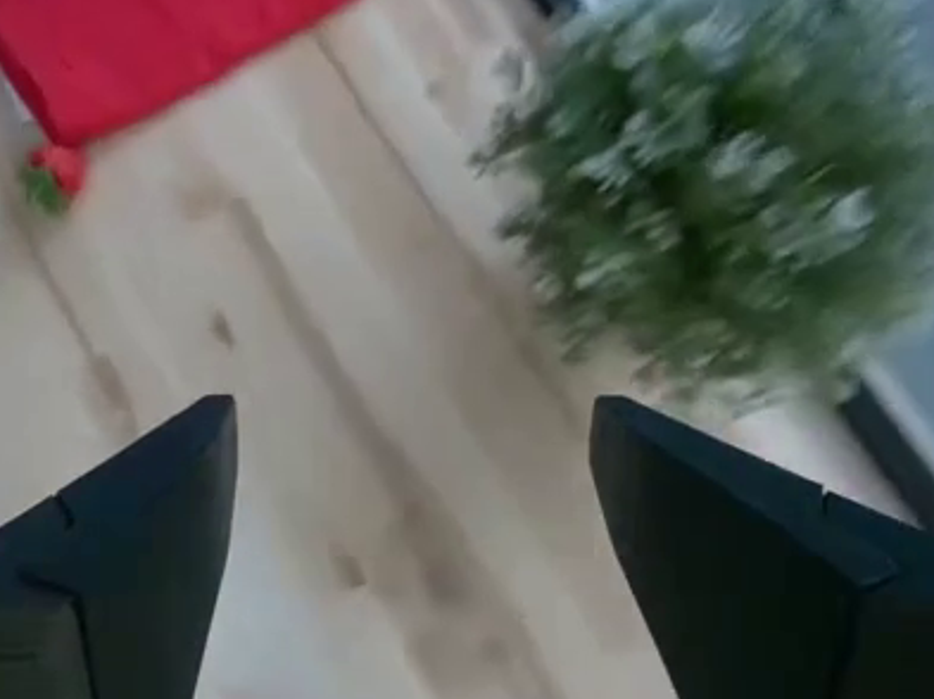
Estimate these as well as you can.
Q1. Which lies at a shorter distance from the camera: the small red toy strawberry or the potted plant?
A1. The potted plant

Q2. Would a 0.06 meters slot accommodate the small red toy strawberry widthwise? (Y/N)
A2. Y

